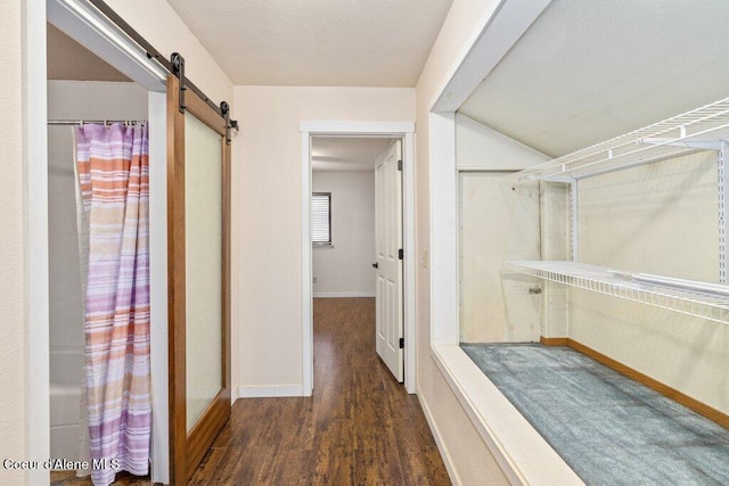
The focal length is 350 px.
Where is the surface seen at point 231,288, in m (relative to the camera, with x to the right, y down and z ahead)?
(-0.97, 0.33, 2.58)

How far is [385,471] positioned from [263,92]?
2.65 meters

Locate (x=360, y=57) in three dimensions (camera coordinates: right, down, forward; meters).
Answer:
(-0.03, -1.19, 2.25)

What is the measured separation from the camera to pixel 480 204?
2217 millimetres

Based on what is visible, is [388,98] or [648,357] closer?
[648,357]

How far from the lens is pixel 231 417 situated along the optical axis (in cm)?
243

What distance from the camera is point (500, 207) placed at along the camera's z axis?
7.26 feet

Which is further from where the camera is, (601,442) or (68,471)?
(68,471)

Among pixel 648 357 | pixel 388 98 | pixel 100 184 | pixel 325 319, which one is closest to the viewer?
pixel 648 357

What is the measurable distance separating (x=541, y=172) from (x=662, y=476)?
57.0 inches

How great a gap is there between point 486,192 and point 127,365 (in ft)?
7.45

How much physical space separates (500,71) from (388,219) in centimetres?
168

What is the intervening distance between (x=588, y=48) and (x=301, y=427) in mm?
2459

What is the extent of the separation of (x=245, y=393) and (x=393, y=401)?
113 centimetres

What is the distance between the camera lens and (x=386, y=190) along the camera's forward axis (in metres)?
3.20

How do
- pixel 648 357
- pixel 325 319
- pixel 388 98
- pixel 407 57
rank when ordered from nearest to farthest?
pixel 648 357 < pixel 407 57 < pixel 388 98 < pixel 325 319

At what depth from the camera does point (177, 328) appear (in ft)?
5.51

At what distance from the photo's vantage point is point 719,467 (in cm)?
99

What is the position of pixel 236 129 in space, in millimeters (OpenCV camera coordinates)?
(-945, -840, 2592)

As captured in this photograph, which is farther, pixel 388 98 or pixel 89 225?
pixel 388 98

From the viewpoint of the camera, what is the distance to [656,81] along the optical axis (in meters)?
1.20

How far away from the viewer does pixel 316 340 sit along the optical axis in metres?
4.12

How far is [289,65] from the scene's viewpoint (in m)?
2.37
